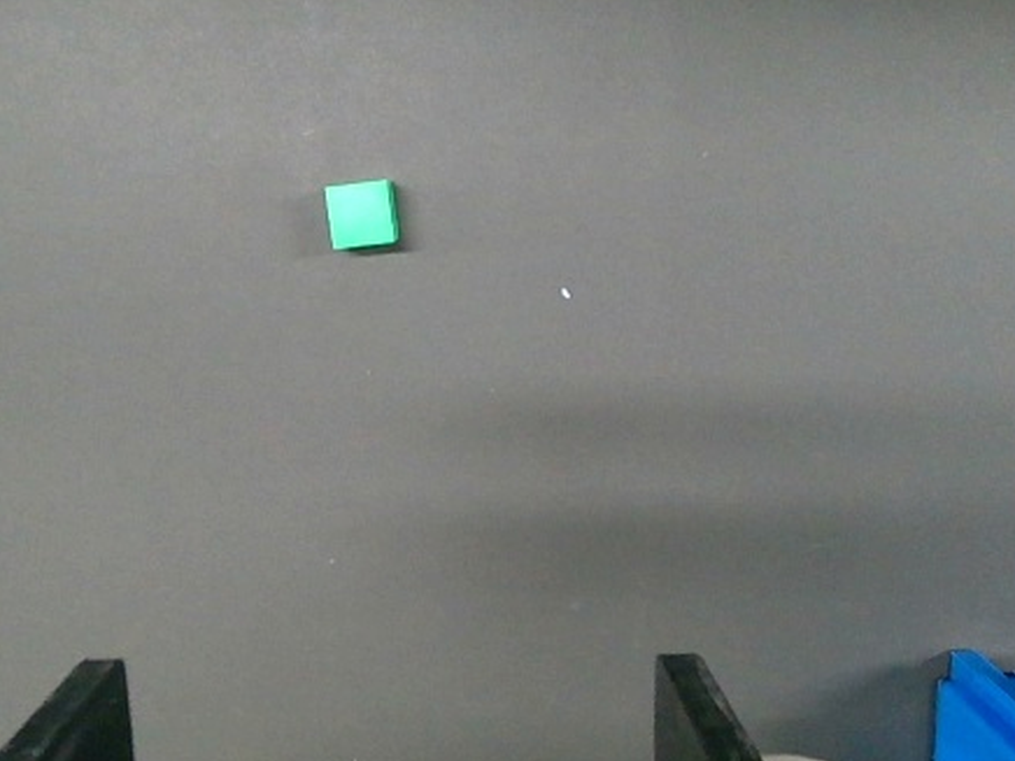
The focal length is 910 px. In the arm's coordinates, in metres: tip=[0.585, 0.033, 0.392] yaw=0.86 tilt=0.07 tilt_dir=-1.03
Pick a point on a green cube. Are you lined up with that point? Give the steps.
Green cube: at (359, 208)
Going straight down, the gripper lands at: (450, 373)
Gap right in the picture ≈ -0.048 m
Gap up in the picture ≈ 0.101 m
Picture right, in the arm's axes = (cos(yaw), sin(yaw)) = (cos(0.86), sin(0.86)) = (0.652, 0.758)
Picture up, in the arm's axes = (-sin(yaw), cos(yaw)) = (-0.758, 0.652)
Move = gap right × picture right + gap up × picture up = -0.048 × (0.652, 0.758) + 0.101 × (-0.758, 0.652) = (-0.108, 0.029) m
Target = tip + move = (0.585, 0.033) + (-0.108, 0.029) = (0.477, 0.062) m
Length of the move = √((-0.108)² + 0.029²) = 0.112 m
Lined up (within 0.02 m)? 0.112 ≥ 0.02, so no
